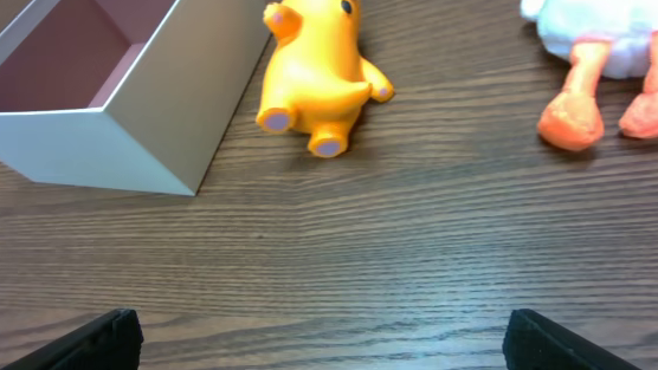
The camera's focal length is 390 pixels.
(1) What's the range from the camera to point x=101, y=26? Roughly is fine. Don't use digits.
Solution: thirty-nine centimetres
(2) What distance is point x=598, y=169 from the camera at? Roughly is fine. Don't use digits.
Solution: twenty centimetres
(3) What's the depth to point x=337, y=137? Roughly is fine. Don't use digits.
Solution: twenty-four centimetres
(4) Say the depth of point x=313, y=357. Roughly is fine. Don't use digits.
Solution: nineteen centimetres
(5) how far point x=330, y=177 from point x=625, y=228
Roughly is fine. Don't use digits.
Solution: fifteen centimetres
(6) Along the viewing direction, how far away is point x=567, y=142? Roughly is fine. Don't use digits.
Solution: twenty centimetres
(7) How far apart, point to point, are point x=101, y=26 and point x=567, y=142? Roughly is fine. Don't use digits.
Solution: forty-three centimetres
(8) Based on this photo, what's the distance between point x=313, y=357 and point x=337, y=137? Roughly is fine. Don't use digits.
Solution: thirteen centimetres
